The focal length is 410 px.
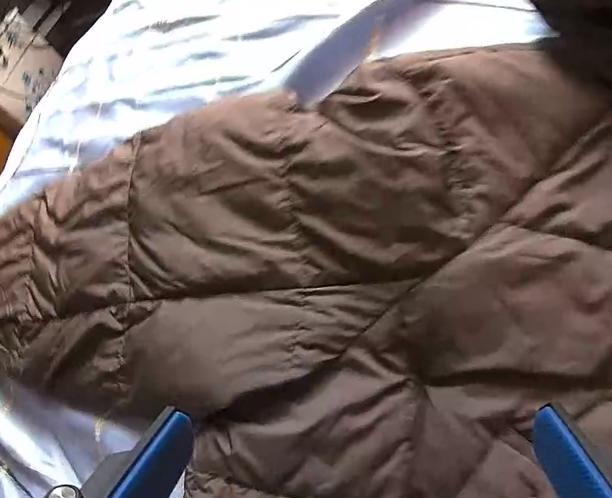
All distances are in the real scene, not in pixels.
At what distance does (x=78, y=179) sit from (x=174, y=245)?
0.415ft

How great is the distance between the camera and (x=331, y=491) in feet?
0.57

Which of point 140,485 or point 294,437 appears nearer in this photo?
point 140,485

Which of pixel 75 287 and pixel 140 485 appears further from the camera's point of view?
pixel 75 287

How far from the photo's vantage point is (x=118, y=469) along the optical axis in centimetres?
8.0

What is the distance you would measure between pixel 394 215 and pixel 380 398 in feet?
0.30

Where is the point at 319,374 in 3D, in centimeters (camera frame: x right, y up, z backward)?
(0.6, -6.2, -19.8)

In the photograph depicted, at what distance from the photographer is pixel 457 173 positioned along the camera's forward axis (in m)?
0.20

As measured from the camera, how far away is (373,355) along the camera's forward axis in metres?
0.20

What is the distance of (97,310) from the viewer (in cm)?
24.4

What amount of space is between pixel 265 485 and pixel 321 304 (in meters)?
0.10

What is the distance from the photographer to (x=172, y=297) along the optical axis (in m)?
0.23

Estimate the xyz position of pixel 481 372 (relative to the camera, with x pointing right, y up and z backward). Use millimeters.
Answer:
(84, -59, -179)

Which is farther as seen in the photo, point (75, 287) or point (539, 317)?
point (75, 287)

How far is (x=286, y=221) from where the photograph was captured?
218 mm

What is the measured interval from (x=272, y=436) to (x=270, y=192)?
12.7 cm

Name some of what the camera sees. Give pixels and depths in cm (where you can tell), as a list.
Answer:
- pale blue bedsheet [211, 24]
- brown quilted puffer jacket [437, 271]: 19.9 cm

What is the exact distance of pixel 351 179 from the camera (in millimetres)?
212
